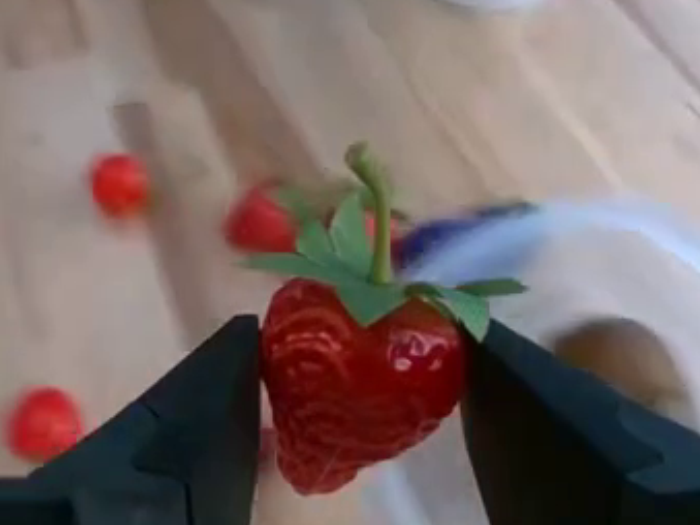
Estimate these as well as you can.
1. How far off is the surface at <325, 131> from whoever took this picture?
0.334 m
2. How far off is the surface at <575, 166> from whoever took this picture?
0.347 m
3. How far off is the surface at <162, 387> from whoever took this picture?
0.079 m
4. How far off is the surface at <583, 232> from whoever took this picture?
0.324 m
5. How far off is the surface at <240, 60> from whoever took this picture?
0.352 m
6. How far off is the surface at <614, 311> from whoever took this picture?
0.304 m
